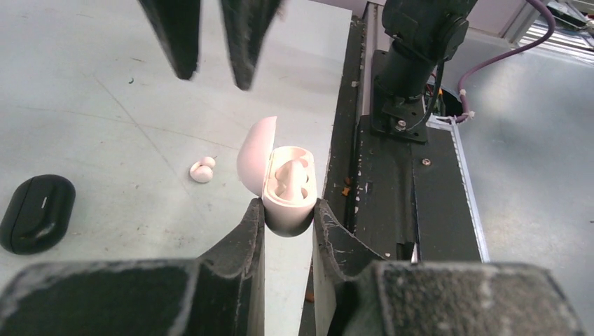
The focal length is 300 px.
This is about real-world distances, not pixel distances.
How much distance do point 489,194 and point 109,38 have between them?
522mm

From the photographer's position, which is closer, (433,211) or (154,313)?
(154,313)

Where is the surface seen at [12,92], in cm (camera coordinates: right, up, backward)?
(-30.9, 8.2, -32.2)

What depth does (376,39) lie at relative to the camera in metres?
0.524

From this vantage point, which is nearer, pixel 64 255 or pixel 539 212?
pixel 64 255

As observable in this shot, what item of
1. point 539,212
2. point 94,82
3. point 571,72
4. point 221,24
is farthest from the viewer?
point 571,72

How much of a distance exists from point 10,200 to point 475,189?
44.1 cm

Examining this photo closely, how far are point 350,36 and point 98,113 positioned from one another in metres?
0.426

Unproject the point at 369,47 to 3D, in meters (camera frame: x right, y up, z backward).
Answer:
(0.118, 0.205, -0.505)

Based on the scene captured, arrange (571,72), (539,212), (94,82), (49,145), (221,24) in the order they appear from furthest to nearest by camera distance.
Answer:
1. (571,72)
2. (221,24)
3. (94,82)
4. (539,212)
5. (49,145)

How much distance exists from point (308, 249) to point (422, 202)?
0.130m

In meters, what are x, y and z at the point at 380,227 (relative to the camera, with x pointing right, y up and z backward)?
(0.076, -0.055, -0.281)

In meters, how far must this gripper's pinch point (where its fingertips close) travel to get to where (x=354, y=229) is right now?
0.143

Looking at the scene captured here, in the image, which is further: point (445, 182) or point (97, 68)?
point (97, 68)

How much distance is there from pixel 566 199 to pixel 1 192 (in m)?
0.562

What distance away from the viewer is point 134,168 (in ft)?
0.932

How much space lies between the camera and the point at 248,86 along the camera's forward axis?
0.142m

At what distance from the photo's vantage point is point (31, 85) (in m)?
0.332

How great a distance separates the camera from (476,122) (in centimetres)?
41.4

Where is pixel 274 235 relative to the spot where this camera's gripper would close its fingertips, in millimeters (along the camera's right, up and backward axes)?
(-19, -40, -112)

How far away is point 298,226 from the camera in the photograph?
13.0cm

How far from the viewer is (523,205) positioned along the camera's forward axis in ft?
1.069

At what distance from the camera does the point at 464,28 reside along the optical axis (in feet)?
1.002

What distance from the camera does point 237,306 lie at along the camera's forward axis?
0.053 m

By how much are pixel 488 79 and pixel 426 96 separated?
0.147 meters

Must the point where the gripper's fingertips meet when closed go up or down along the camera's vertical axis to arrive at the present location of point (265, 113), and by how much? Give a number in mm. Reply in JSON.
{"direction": "up", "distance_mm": 85}

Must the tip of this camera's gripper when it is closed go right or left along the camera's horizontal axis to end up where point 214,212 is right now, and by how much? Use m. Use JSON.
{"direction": "left", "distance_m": 0.073}
